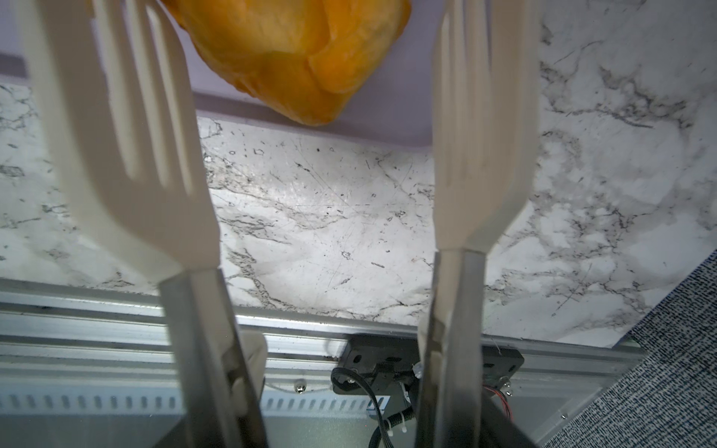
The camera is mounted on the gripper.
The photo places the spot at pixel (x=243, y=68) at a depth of 8.7 centimetres.
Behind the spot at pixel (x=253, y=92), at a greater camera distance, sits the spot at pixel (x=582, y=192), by 9.0 centimetres.
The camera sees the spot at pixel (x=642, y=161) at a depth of 18.4 centimetres.
